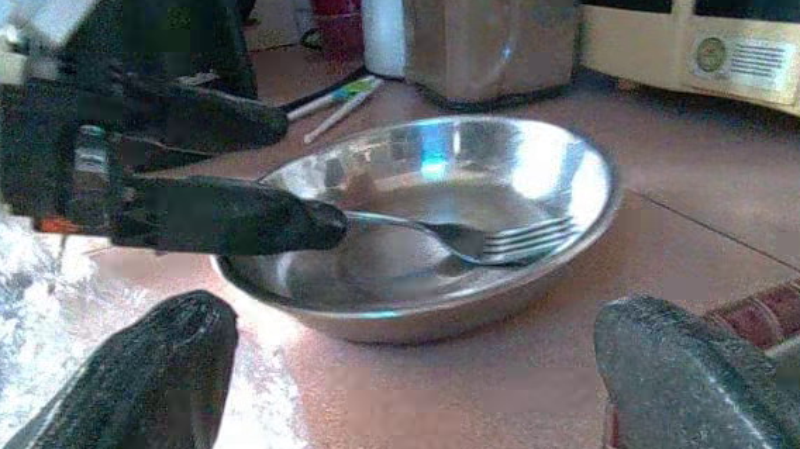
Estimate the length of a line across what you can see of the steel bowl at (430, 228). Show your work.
Actual size ≈ 15.2 cm
Edge pixels: (220, 271), (619, 191)
Size in the image = √((619 − 220)² + (271 − 191)²) = 407 px
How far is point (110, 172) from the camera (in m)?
0.171
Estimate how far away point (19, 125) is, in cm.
16.0
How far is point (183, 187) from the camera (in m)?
0.185
